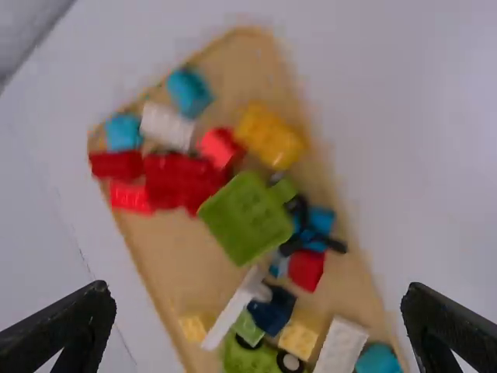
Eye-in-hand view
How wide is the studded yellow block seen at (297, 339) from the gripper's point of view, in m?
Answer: Around 0.032 meters across.
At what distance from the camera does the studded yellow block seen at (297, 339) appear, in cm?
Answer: Depth: 29.1 centimeters.
